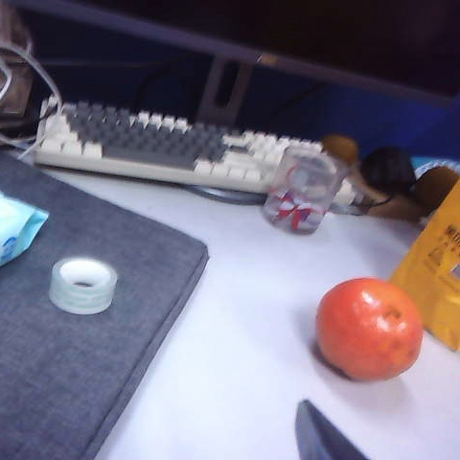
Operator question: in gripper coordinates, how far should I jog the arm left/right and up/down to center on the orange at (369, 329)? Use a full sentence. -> It's 15.0 centimetres to the right and 13.4 centimetres down in the gripper's frame.
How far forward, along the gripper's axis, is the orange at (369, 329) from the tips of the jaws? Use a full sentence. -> Moving straight along its axis, the tool tip reaches the level of the orange at (369, 329) after 17.7 centimetres.
